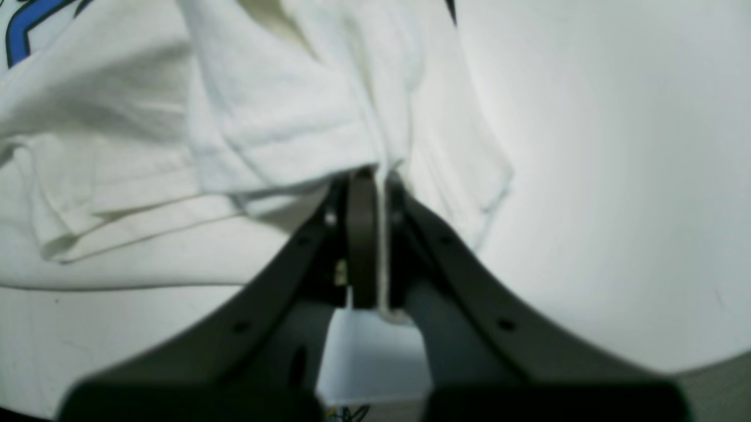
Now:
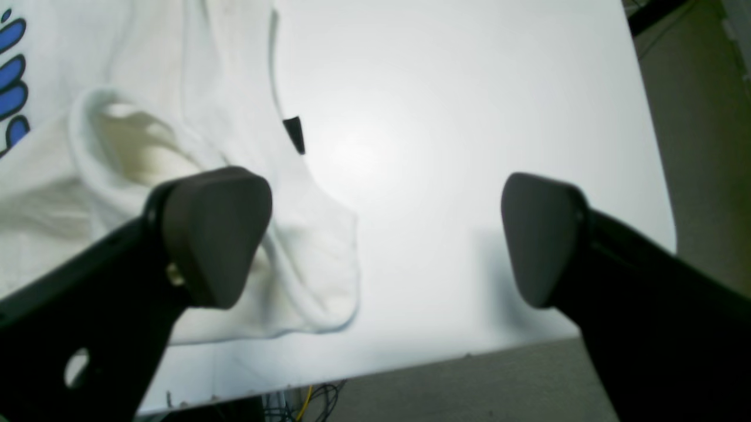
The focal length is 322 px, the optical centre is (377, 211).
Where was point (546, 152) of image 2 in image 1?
[691, 82]
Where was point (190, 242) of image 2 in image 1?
on the gripper
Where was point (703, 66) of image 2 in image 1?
out of view
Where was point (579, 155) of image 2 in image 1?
[745, 84]
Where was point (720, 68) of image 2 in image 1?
out of view
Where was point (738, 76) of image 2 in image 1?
out of view
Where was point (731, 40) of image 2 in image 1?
out of view
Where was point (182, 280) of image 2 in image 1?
on the gripper
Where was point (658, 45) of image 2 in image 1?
out of view
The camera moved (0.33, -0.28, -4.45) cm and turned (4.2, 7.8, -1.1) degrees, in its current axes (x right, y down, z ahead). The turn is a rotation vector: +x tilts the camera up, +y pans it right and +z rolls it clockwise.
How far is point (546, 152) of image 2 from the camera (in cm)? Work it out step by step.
Match in image 1: (691, 82)
Lens distortion: small
Corrected for the turn = (691, 82) rotated by (-4.2, -7.8, 1.1) degrees = (611, 126)
Disparity in x = 611 - 546 = 65 px
Pixels from centre = 611 - 377 = 234 px
Depth = (focal length * move right - pixels from centre * move ahead) / disparity = (322 * 0.33 - 234 * (-4.45)) / 65 = (106.26 - (-1041.3)) / 65 = 1147.56 / 65 = 17.7 cm
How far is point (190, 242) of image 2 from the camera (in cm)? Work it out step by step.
Match in image 1: it moves with the camera, so can't triangulate
Depth by eye ~ 6.2 cm
